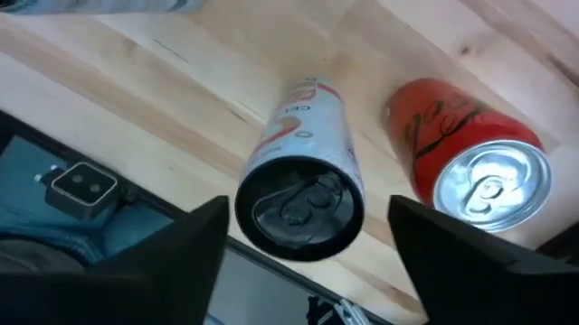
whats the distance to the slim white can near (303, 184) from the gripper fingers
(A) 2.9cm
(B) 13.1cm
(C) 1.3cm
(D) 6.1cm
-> C
